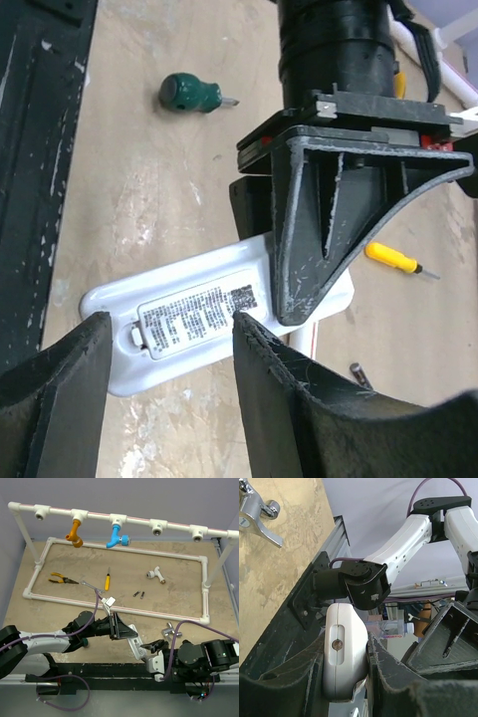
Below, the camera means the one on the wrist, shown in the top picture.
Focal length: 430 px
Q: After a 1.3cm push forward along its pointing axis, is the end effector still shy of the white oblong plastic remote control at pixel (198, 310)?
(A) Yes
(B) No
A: (A)
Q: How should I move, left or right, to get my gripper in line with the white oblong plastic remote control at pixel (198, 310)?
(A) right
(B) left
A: (A)
